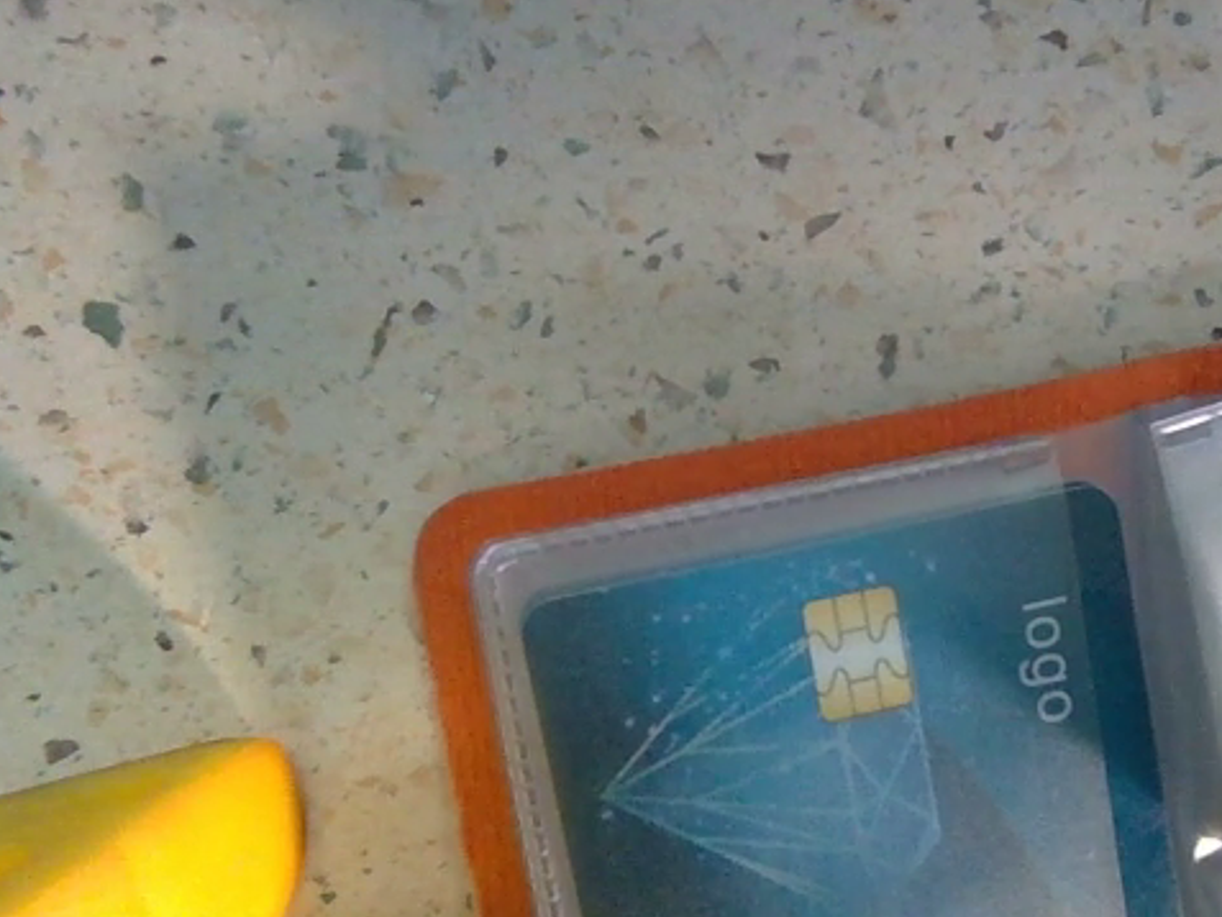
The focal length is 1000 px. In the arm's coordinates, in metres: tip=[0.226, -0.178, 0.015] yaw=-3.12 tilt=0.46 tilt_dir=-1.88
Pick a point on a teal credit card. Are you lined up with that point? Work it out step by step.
Teal credit card: pixel (854, 779)
Where the gripper would land: (762, 783)
Offset right in the picture: about 0.009 m
Offset up in the picture: about 0.001 m
Picture right, in the arm's axes = (cos(yaw), sin(yaw)) = (cos(-3.12), sin(-3.12)) = (-1.000, -0.022)
Picture up, in the arm's axes = (-sin(yaw), cos(yaw)) = (0.022, -1.000)
Move = offset right * picture right + offset up * picture up = 0.009 * (-1.000, -0.022) + 0.001 * (0.022, -1.000) = (-0.009, -0.001) m
New position = tip + move = (0.226, -0.178) + (-0.009, -0.001) = (0.217, -0.179) m
Length of the move = sqrt((-0.009)^2 + (-0.001)^2) = 0.009 m
Lined up (within 0.02 m)? 0.009 < 0.02, so yes
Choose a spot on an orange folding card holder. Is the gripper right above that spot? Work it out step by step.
Orange folding card holder: pixel (480, 518)
Where the gripper would land: (762, 783)
Offset right in the picture: about -0.026 m
Offset up in the picture: about 0.027 m
Picture right, in the arm's axes = (cos(yaw), sin(yaw)) = (cos(-3.12), sin(-3.12)) = (-1.000, -0.022)
Picture up, in the arm's axes = (-sin(yaw), cos(yaw)) = (0.022, -1.000)
Move = offset right * picture right + offset up * picture up = -0.026 * (-1.000, -0.022) + 0.027 * (0.022, -1.000) = (0.027, -0.026) m
New position = tip + move = (0.226, -0.178) + (0.027, -0.026) = (0.253, -0.204) m
Length of the move = sqrt(0.027^2 + (-0.026)^2) = 0.037 m
Lined up (within 0.02 m)? 0.037 >= 0.02, so no
